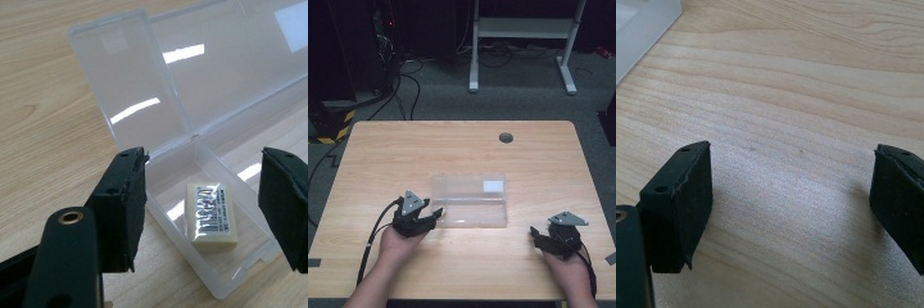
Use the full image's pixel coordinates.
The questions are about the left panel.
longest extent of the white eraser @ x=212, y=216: 33mm.
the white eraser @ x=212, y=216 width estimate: 23mm.
